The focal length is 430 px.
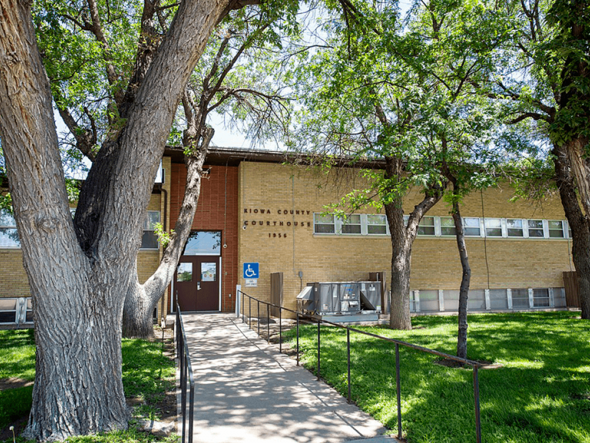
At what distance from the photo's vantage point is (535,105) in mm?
8435

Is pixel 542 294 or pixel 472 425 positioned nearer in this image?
pixel 472 425

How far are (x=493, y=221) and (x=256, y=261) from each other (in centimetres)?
1062

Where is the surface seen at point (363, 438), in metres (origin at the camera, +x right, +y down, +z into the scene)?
(0.70, 2.21, 4.35)

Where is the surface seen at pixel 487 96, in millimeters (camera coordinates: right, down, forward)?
(4235, -2737, 9438)

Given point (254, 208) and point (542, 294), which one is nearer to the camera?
point (254, 208)

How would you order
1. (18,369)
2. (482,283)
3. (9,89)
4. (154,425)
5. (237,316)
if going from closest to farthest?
1. (9,89)
2. (154,425)
3. (18,369)
4. (237,316)
5. (482,283)

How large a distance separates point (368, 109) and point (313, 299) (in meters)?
7.59

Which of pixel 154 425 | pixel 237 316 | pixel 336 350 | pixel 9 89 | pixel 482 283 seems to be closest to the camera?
pixel 9 89

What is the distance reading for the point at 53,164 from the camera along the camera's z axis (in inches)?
168

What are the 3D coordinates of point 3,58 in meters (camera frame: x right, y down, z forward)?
(-2.63, -1.47, 3.83)

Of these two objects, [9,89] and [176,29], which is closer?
[9,89]

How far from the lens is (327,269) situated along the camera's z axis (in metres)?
16.2

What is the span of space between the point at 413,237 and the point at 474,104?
17.4ft

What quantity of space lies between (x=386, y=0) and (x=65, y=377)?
28.6ft

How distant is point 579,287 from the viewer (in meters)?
14.4

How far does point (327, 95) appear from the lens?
937 cm

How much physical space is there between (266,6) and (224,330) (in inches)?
327

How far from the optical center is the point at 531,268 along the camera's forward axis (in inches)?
737

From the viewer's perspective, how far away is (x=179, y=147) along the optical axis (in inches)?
563

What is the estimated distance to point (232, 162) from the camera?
1640cm

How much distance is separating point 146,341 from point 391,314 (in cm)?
665

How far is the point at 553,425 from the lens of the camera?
14.6 feet
